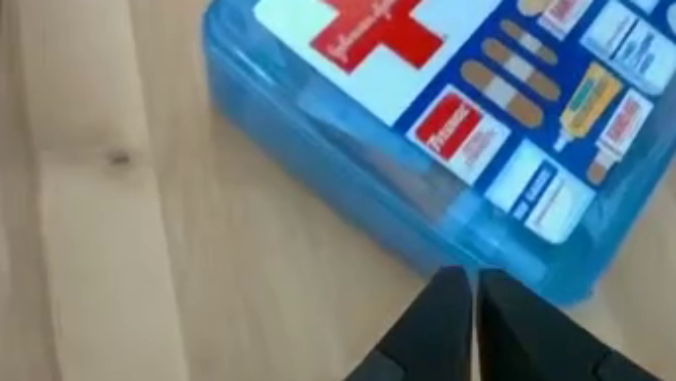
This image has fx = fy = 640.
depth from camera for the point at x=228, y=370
21.6cm.

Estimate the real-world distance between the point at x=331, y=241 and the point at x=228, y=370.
5.7cm.

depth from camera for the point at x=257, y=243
23.5cm.

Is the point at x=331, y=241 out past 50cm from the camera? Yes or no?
No.

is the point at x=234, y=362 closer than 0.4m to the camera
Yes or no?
Yes.

